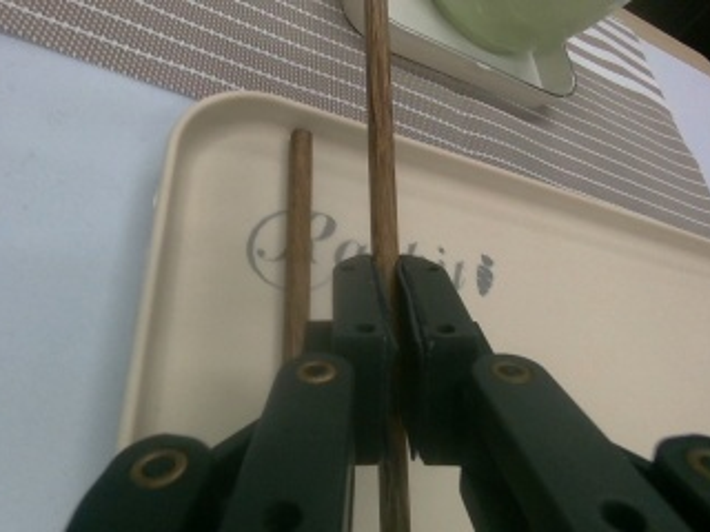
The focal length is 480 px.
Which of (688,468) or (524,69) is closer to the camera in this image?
(688,468)

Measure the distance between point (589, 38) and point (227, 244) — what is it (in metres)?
0.356

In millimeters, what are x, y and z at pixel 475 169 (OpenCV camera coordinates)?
(52, -42, 210)

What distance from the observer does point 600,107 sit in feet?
1.074

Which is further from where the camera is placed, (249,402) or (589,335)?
(589,335)

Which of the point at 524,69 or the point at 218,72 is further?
the point at 524,69

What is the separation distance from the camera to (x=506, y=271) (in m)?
0.204

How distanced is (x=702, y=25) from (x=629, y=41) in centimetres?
107.4

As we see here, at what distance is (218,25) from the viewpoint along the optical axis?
0.628 feet

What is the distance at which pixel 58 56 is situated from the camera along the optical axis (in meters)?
0.152

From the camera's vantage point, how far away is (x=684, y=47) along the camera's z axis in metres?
0.561

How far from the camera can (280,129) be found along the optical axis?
0.175 meters

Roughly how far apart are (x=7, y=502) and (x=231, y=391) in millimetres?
53

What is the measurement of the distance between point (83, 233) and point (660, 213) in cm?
31.4

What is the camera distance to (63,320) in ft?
0.389

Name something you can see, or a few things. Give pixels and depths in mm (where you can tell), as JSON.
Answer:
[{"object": "tray", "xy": [626, 333], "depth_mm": 225}, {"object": "saucer", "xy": [491, 67]}]

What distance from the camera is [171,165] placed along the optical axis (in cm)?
13.8

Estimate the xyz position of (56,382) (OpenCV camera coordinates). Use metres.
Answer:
(-0.071, 0.028, 0.112)
